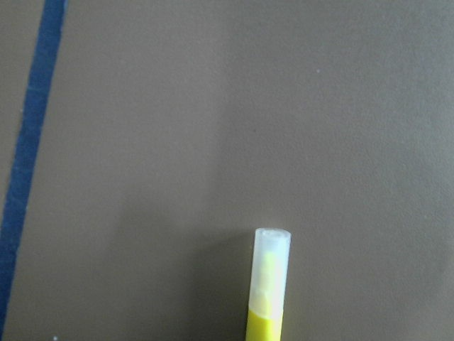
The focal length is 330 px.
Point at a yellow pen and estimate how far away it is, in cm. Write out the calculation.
Pixel: (272, 244)
Edges: (251, 283), (284, 287)
Span in the image = sqrt((284 - 251)^2 + (287 - 283)^2) = 33 px
Physical span ≈ 1.5 cm
Distance from the camera = focal length * physical span / span in the image = 330 * 1.5 / 33 = 15.0 cm
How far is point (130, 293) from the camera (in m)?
0.152
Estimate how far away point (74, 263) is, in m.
0.150
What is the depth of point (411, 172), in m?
0.149
